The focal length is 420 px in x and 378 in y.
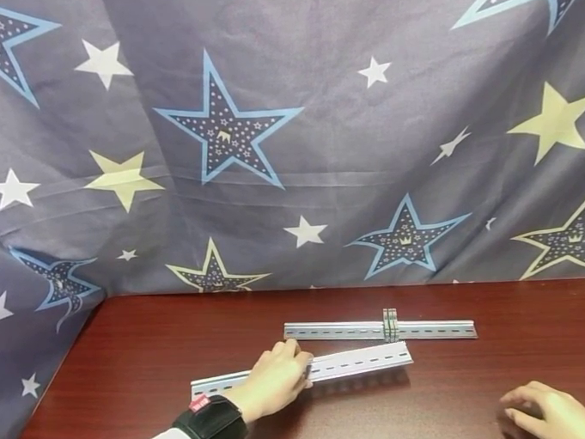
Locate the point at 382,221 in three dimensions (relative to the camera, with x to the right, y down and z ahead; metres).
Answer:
(0.134, 0.004, 0.628)

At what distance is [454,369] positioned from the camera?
59.4 cm

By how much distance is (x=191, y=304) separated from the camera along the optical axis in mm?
776

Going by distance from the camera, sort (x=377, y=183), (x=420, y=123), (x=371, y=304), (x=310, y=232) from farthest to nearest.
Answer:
1. (x=371, y=304)
2. (x=310, y=232)
3. (x=377, y=183)
4. (x=420, y=123)

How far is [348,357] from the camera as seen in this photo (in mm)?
569

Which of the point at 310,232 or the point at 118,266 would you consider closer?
the point at 310,232

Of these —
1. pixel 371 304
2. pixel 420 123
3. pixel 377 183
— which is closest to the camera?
pixel 420 123

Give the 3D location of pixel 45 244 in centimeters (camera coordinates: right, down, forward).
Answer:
(-38.8, 4.5, 65.3)

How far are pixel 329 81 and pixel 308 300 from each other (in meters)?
0.438

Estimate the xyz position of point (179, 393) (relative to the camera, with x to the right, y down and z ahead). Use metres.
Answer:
(-0.172, 0.294, 0.625)

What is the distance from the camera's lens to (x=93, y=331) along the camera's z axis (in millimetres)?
747

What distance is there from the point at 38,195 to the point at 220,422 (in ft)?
1.478

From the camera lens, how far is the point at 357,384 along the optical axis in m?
0.593

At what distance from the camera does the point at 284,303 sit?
29.79 inches

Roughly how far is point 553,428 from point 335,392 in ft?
0.864

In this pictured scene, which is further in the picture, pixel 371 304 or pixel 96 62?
pixel 371 304

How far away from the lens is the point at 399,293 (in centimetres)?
74.5

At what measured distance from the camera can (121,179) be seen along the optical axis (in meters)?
0.619

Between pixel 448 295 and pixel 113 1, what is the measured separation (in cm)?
67.0

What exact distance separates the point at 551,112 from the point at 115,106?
551mm

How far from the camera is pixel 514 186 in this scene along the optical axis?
1.960 feet

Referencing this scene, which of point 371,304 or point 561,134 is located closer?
point 561,134

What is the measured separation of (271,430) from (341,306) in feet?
0.856
